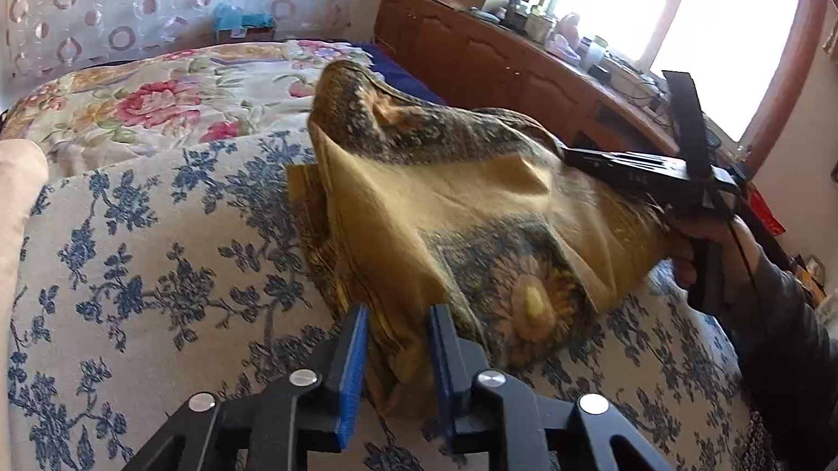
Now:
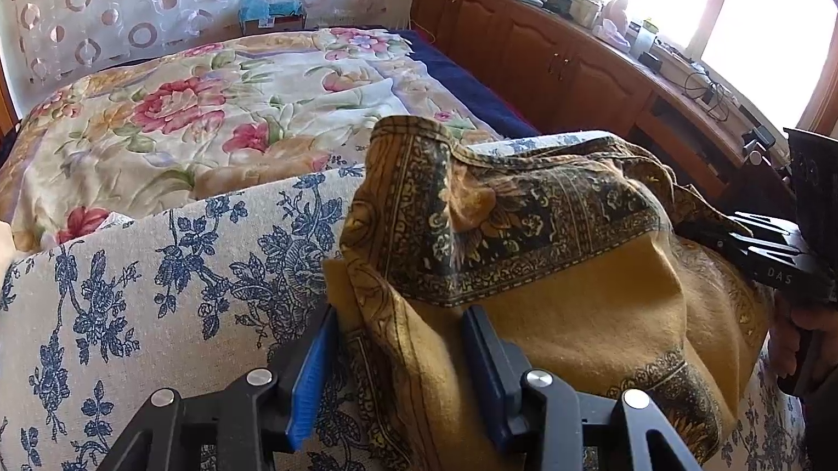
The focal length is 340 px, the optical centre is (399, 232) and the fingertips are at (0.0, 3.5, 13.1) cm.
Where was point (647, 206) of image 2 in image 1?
[519, 139]
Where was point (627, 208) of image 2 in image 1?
[504, 138]
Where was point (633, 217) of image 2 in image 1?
[508, 143]
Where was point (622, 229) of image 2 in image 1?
[499, 148]
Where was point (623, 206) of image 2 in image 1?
[500, 137]
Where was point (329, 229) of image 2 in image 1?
[291, 160]
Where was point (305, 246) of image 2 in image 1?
[274, 168]
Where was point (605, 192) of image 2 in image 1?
[486, 126]
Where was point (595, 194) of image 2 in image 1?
[479, 125]
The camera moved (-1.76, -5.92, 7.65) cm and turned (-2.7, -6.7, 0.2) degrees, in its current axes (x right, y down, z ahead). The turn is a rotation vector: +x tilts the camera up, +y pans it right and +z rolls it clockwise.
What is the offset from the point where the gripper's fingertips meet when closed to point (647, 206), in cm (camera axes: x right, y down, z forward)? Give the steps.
In image 1: (519, 139)
Lens distortion: too large to triangulate
Depth ≈ 13.9 cm
Right of the camera ≈ 12.7 cm
Down from the camera ≈ -1.3 cm
From the fingertips = (right, down, depth) - fingertips = (12.7, -1.3, 13.9) - (0.0, 3.5, 13.1) = (12.7, -4.8, 0.8) cm
Is that point where the fingertips would close? no
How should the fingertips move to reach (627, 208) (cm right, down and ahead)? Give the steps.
In image 1: (504, 138)
Lens distortion: too large to triangulate
Depth ≈ 13.8 cm
Right of the camera ≈ 11.2 cm
Down from the camera ≈ -1.2 cm
From the fingertips = (right, down, depth) - fingertips = (11.2, -1.2, 13.8) - (0.0, 3.5, 13.1) = (11.2, -4.7, 0.7) cm
Is that point where the fingertips would close? no
